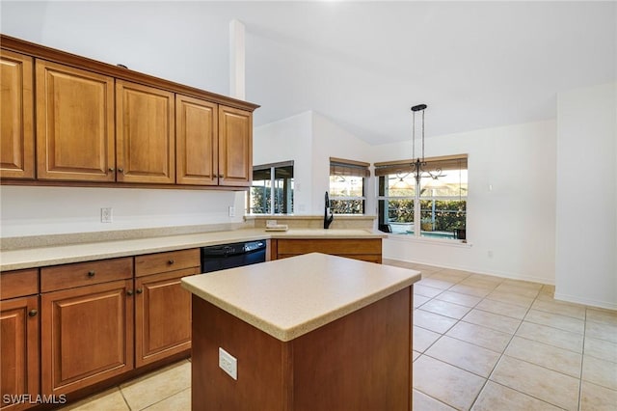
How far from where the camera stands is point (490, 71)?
10.2ft

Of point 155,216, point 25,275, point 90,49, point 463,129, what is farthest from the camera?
point 463,129

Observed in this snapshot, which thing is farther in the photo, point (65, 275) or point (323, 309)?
point (65, 275)

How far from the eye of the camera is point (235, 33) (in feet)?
9.41

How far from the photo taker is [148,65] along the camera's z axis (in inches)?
135

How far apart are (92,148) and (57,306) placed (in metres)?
1.04

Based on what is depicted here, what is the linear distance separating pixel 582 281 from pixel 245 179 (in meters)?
4.09

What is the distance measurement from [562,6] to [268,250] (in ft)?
10.4

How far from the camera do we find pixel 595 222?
3.20 metres

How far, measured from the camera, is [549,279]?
4.03 m

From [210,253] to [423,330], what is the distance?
2126mm

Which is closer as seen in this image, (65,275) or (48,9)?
(65,275)

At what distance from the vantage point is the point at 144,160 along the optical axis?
217 centimetres

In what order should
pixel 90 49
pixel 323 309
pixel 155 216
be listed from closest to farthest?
pixel 323 309 < pixel 155 216 < pixel 90 49

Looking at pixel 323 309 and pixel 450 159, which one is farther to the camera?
pixel 450 159

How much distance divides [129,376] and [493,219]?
16.4 feet

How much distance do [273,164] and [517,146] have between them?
3.98 metres

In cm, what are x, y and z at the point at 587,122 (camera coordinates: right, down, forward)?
(325, -97, 324)

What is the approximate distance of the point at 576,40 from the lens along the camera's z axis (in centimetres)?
256

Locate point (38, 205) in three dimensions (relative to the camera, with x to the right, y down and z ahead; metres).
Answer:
(-1.88, 0.00, 1.93)

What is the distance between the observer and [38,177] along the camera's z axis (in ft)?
5.73

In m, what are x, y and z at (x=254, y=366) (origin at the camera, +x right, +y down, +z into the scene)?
(-0.18, 0.52, 0.90)

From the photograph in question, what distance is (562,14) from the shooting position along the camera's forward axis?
2.32 m
